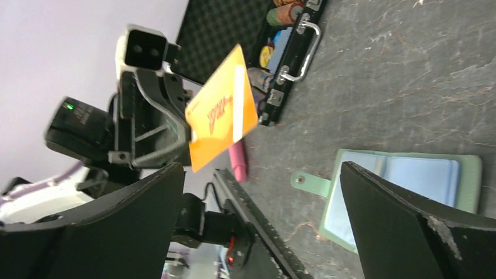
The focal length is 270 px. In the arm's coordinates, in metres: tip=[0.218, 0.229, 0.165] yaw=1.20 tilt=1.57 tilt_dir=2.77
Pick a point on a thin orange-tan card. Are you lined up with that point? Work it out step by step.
Thin orange-tan card: at (220, 111)
Going straight down, the gripper lands at: (441, 219)
Offset right in the image ≈ -0.012 m
Offset up in the image ≈ 0.042 m
Image right, in the arm's axes = (cos(yaw), sin(yaw)) = (cos(1.20), sin(1.20)) = (0.362, 0.932)
Image up, in the arm's axes = (-sin(yaw), cos(yaw)) = (-0.932, 0.362)
Move = offset right · image right + offset up · image up = -0.012 · (0.362, 0.932) + 0.042 · (-0.932, 0.362) = (-0.043, 0.004) m
Goal = tip + move = (0.218, 0.229) + (-0.043, 0.004) = (0.175, 0.233) m
Distance to move = √((-0.043)² + 0.004²) = 0.043 m
Lined up (within 0.02 m)? 0.043 ≥ 0.02, so no
